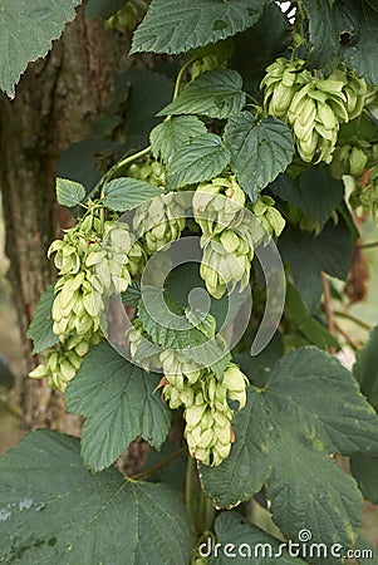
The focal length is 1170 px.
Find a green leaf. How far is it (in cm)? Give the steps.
Position in the image: (116, 406)
Endpoints: (101, 343), (126, 448)
Apparent size = √((126 − 101)² + (448 − 343)²) = 108 px
Real size ≈ 6.5 cm
Distance from the camera = focal length × real size ÷ apparent size = 1170 × 6.5 ÷ 108 = 70.4 cm
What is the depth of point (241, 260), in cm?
62.9
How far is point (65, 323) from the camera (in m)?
0.652
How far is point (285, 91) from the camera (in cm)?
64.8
